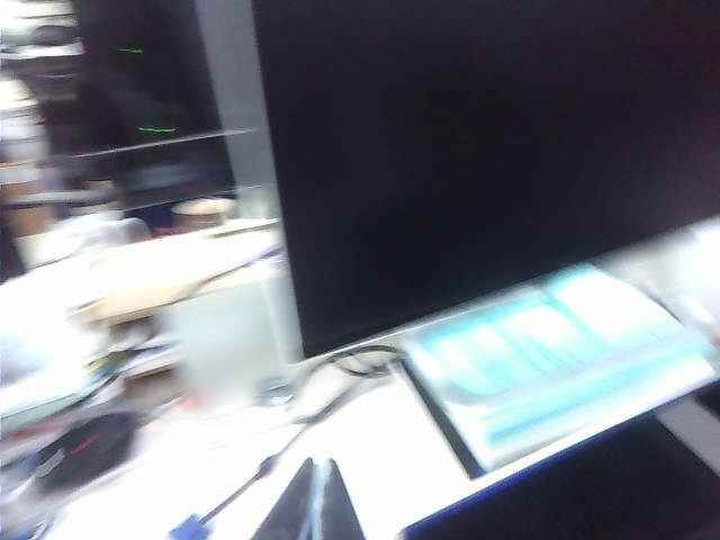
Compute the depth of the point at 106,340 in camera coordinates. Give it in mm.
Its depth is about 588 millimetres.
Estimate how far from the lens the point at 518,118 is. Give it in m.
I'd say 0.363 metres.
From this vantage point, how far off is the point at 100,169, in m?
Maybe 0.596 metres.
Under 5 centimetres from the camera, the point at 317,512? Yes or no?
No.
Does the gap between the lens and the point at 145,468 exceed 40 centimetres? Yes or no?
Yes.
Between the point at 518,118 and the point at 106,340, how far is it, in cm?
The distance is about 50.1 centimetres.
